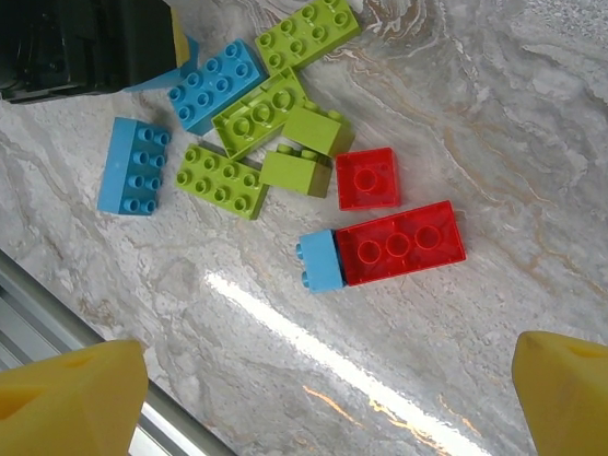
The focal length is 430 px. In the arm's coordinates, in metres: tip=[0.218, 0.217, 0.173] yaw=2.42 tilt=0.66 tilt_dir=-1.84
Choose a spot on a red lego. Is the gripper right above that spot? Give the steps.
Red lego: pixel (416, 240)
Going straight down, the gripper lands at: (418, 290)
Offset right in the picture ≈ 0.002 m
Offset up in the picture ≈ 0.027 m
Picture right, in the arm's axes = (cos(yaw), sin(yaw)) = (cos(2.42), sin(2.42)) = (-0.751, 0.661)
Picture up, in the arm's axes = (-sin(yaw), cos(yaw)) = (-0.661, -0.751)
Move = offset right × picture right + offset up × picture up = 0.002 × (-0.751, 0.661) + 0.027 × (-0.661, -0.751) = (-0.019, -0.019) m
New position = tip + move = (0.218, 0.217) + (-0.019, -0.019) = (0.199, 0.198) m
Length of the move = √((-0.019)² + (-0.019)²) = 0.027 m
Lined up (within 0.02 m)? 0.027 ≥ 0.02, so no
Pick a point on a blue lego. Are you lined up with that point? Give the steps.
Blue lego: pixel (131, 182)
Going straight down, the gripper lands at: (418, 290)
Offset right in the picture ≈ -0.178 m
Offset up in the picture ≈ 0.071 m
Picture right, in the arm's axes = (cos(yaw), sin(yaw)) = (cos(2.42), sin(2.42)) = (-0.751, 0.661)
Picture up, in the arm's axes = (-sin(yaw), cos(yaw)) = (-0.661, -0.751)
Move = offset right × picture right + offset up × picture up = -0.178 × (-0.751, 0.661) + 0.071 × (-0.661, -0.751) = (0.087, -0.171) m
New position = tip + move = (0.218, 0.217) + (0.087, -0.171) = (0.305, 0.046) m
Length of the move = √(0.087² + (-0.171)²) = 0.192 m
Lined up (within 0.02 m)? 0.192 ≥ 0.02, so no
